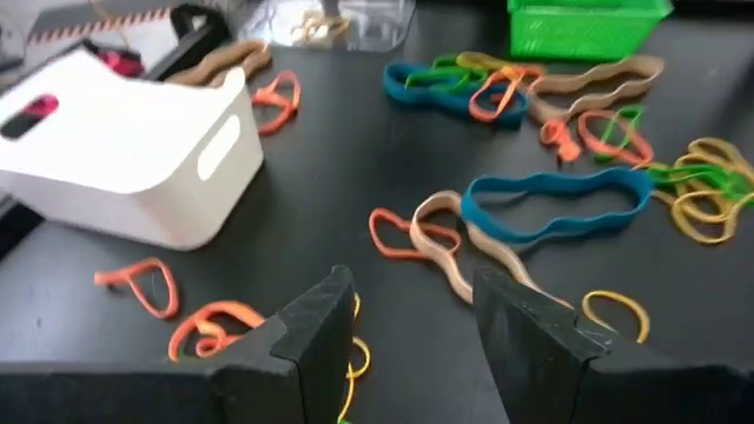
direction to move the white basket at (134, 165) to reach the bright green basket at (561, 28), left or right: right
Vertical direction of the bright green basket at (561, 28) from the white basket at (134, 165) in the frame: up
